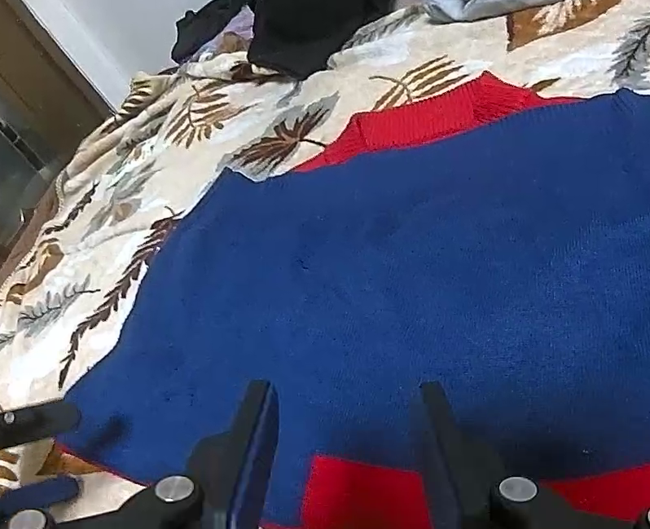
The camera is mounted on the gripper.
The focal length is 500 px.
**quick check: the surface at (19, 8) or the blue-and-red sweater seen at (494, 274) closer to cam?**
Should be the blue-and-red sweater seen at (494, 274).

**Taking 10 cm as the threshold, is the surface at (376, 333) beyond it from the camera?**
yep

